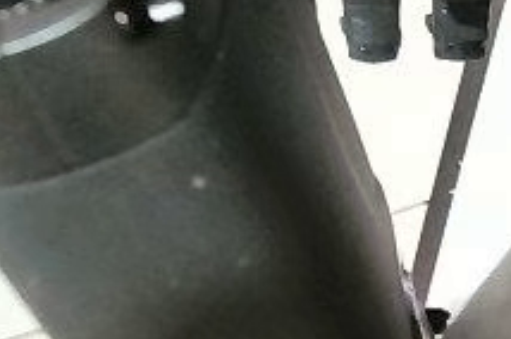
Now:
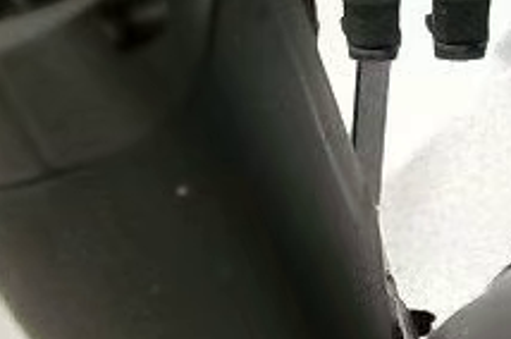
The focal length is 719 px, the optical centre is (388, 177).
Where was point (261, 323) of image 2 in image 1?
on the gripper
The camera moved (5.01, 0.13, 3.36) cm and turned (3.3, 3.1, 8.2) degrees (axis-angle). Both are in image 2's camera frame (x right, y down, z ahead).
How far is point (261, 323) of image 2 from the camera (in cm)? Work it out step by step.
In image 1: it moves with the camera, so can't triangulate
Estimated depth ≈ 6.9 cm
